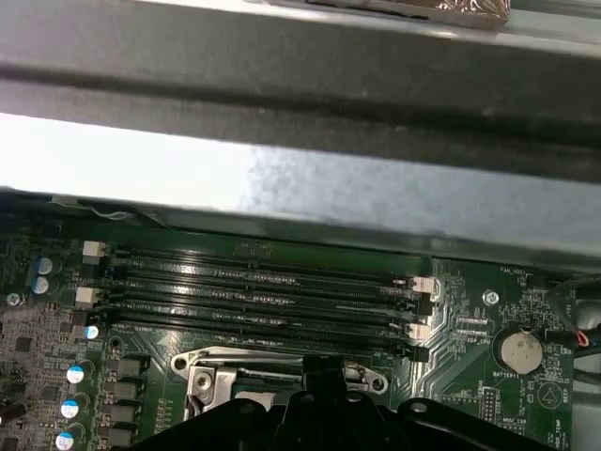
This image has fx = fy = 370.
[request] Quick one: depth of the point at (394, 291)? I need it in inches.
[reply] approx. 7.0in
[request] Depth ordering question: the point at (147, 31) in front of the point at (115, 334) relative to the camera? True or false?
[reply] true
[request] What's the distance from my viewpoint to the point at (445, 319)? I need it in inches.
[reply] approx. 7.1in
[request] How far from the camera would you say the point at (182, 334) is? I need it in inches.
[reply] approx. 6.9in
